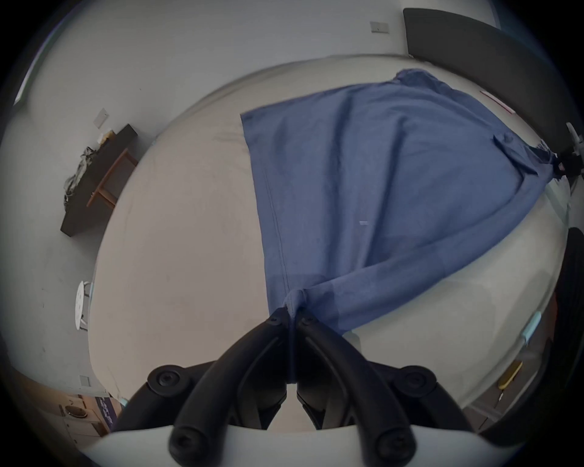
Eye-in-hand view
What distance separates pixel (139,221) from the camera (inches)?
11.6 inches
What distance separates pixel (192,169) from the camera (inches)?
12.3 inches
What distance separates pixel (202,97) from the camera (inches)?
33.1 inches
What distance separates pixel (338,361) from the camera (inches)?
2.2 inches
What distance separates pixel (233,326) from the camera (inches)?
5.6 inches
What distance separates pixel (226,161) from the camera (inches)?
11.0 inches
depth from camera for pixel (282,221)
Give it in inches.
7.0 inches
